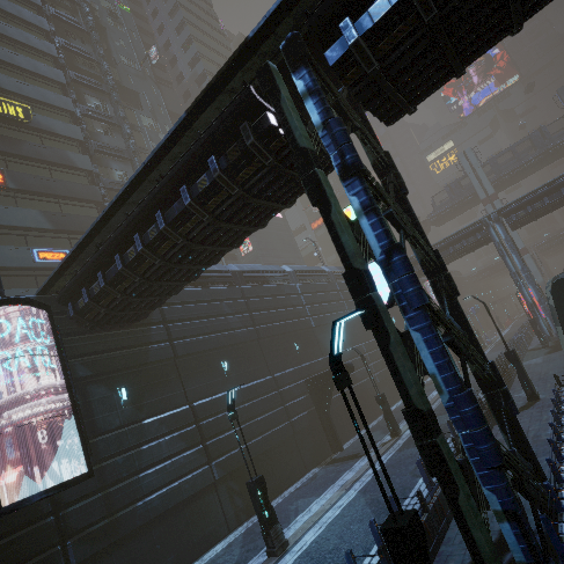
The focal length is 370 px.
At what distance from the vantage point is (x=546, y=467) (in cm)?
996

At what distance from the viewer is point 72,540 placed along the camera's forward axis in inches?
496

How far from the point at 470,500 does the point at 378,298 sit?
4097mm

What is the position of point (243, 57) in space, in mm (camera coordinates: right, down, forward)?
(-810, -5074, 8697)

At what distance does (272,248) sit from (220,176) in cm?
3904

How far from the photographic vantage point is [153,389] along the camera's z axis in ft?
56.1

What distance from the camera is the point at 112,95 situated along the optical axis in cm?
4010

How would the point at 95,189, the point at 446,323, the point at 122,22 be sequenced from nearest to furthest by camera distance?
the point at 446,323, the point at 95,189, the point at 122,22

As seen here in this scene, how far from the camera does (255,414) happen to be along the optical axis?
66.1 feet

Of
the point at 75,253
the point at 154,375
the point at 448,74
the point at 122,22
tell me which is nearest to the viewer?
the point at 448,74

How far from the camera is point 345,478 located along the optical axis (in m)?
16.9

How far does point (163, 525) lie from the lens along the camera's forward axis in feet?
48.5

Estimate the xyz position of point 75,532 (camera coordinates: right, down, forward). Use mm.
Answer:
(-6796, 8361, 12754)

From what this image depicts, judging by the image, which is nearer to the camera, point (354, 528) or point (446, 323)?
point (446, 323)

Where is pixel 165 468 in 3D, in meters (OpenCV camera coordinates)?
(-4.77, 7.75, 15.62)

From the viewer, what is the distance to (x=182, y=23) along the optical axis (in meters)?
54.2

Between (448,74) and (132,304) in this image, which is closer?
(448,74)

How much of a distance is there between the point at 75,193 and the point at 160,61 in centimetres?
3511

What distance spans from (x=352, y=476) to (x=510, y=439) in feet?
36.7

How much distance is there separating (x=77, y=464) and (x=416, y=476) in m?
12.4

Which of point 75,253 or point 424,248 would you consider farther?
point 75,253

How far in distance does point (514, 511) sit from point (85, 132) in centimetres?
4000

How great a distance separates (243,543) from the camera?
47.5 ft
